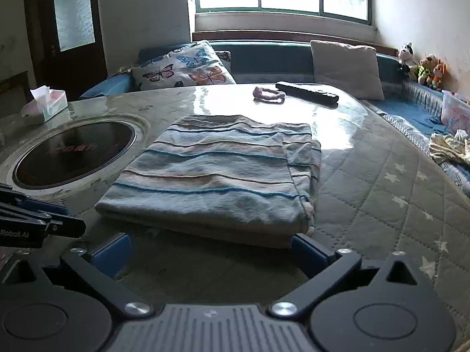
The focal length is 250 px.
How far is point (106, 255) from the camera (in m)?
0.10
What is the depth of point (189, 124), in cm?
36.8
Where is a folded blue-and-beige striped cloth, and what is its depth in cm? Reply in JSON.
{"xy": [214, 174], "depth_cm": 24.1}
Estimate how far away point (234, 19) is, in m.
2.25
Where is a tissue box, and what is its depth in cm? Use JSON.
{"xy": [47, 105], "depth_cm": 54.7}
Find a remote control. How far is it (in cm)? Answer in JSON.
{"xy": [307, 92], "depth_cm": 54.3}
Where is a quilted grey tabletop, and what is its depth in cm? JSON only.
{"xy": [379, 198], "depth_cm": 23.5}
